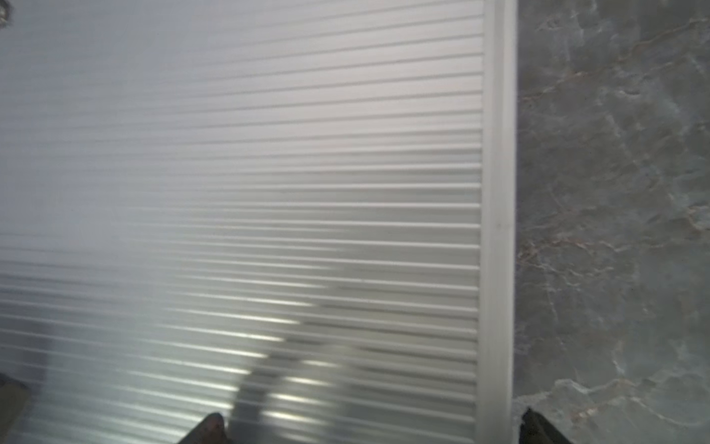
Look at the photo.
Q1. The spot at <590, 326> is it farther from camera than the spot at <350, 272>?
A1. Yes

Q2. what depth is the spot at <219, 330> at
I need it in millimeters. No need to be exact. Tell me briefly.
A2. Depth: 106mm.

Q3. How far is it from the spot at <298, 82> over to the spot at <350, 272>, in millimeters? No need to be exact. Tell me briefly.
A3. I'd say 58mm.

Q4. How far away from the viewer does the spot at <129, 333> sit, in millimeters? No need to be exact. Tell me briefly.
A4. That's 112mm.

Q5. The spot at <298, 82>: less than 300mm from camera?
A5. Yes

Q6. At what distance from the camera does the spot at <86, 410> appear, in millimeters? No need to be exact. Tell me briefly.
A6. I'd say 112mm.

Q7. Please tell me the depth of the spot at <212, 287> as seen from the camera. I need it in millimeters. No need to be exact. Tell me briefly.
A7. Its depth is about 108mm.

